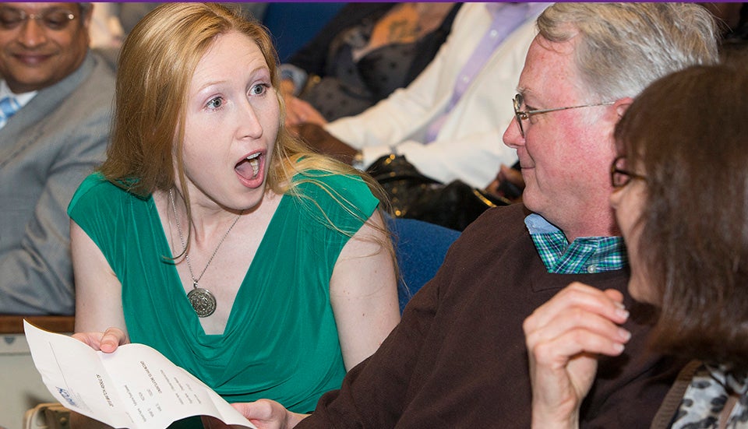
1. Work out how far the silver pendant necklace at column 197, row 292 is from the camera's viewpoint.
Roughly 1.58m.
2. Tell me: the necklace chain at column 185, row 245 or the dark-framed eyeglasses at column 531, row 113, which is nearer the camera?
The dark-framed eyeglasses.
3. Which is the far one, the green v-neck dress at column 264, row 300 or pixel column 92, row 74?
Pixel column 92, row 74.
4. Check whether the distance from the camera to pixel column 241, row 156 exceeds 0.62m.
Yes.
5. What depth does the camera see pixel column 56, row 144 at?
Roughly 2.00m.
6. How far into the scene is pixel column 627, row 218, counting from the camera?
Roughly 1.15m.
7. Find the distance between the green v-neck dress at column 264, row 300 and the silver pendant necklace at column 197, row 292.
Roughly 0.08m.
